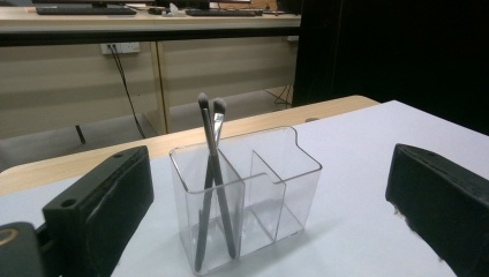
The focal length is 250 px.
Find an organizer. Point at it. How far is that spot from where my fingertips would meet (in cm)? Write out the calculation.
Where the fingertips would meet: at (266, 155), depth: about 11.4 cm
Organizer: at (250, 210), depth: about 21.1 cm
Forward = object depth - fingertip depth = 21.1 - 11.4 = 9.7 cm
Right of the fingertips: about -0.5 cm
Down from the fingertips: about 5.3 cm
Straight-line distance = sqrt(forward^2 + right^2 + down^2) = sqrt(9.7^2 + (-0.5)^2 + 5.3^2) = 11.1 cm
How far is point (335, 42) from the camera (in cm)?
142.1
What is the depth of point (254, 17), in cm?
157.4
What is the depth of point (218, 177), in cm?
22.1
